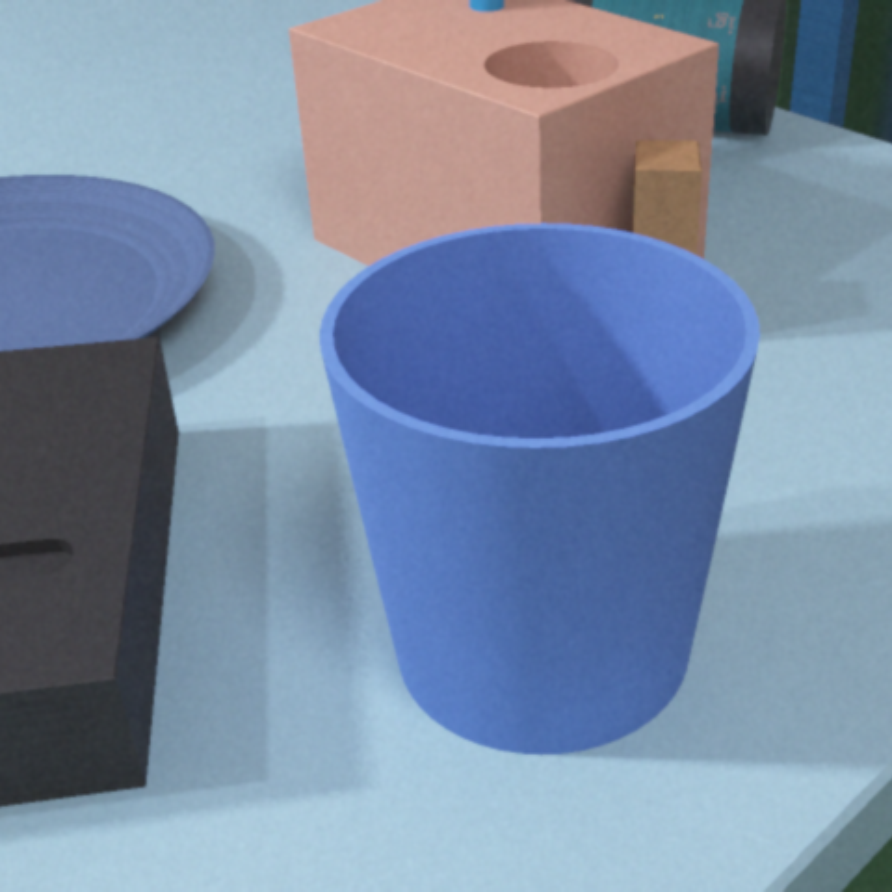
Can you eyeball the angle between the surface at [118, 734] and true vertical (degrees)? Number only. 0
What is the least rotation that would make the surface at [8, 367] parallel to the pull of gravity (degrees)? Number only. 90
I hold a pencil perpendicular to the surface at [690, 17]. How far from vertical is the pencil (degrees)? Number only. 37
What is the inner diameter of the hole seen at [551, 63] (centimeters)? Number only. 4.3
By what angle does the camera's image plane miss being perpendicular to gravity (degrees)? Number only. 55
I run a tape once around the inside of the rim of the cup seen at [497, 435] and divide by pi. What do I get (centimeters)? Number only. 8.2
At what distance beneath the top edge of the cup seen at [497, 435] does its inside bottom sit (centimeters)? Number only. 8.7
